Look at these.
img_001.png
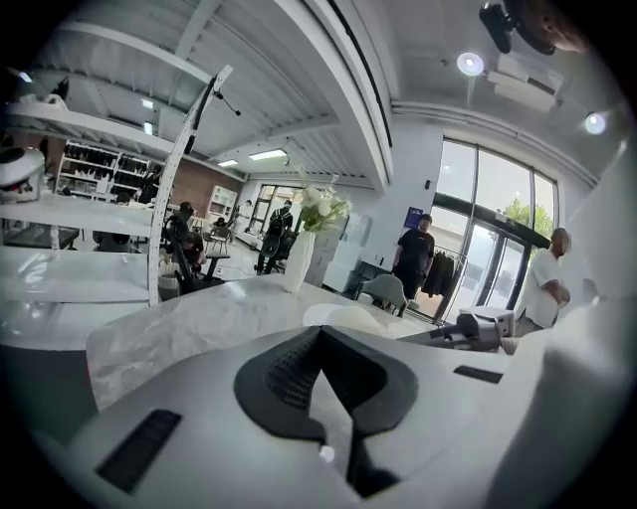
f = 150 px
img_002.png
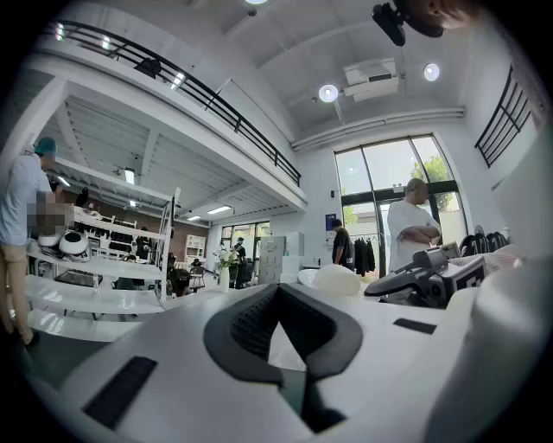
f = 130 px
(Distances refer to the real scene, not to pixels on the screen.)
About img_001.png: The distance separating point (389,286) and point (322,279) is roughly 185 cm.
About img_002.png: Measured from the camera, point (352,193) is 340 cm away.
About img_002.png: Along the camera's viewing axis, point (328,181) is 369 cm out.
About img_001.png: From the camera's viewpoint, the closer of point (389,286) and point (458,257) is point (389,286).
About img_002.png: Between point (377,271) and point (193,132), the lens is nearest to point (193,132).
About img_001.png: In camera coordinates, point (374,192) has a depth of 316 cm.
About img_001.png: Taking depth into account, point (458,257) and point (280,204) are 495 cm apart.
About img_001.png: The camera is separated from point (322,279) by 323 cm.
